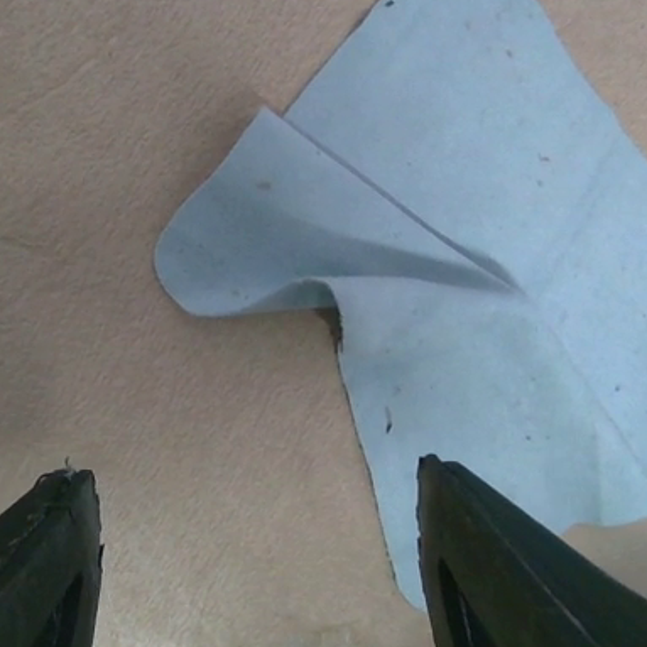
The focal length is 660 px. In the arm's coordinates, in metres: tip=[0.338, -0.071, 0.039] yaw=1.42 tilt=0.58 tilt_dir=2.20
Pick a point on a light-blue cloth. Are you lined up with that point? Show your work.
Light-blue cloth: pixel (451, 190)
Where the gripper would land: (190, 446)
Error right in the image ≈ 0.058 m
Error up in the image ≈ 0.048 m
Image right, in the arm's axes = (cos(yaw), sin(yaw)) = (cos(1.42), sin(1.42)) = (0.150, 0.989)
Image up, in the arm's axes = (-sin(yaw), cos(yaw)) = (-0.989, 0.150)
Move = error right × image right + error up × image up = 0.058 × (0.150, 0.989) + 0.048 × (-0.989, 0.150) = (-0.039, 0.065) m
Target = tip + move = (0.338, -0.071) + (-0.039, 0.065) = (0.299, -0.006) m
Distance to move = √((-0.039)² + 0.065²) = 0.076 m
Lined up (within 0.02 m)? 0.076 ≥ 0.02, so no
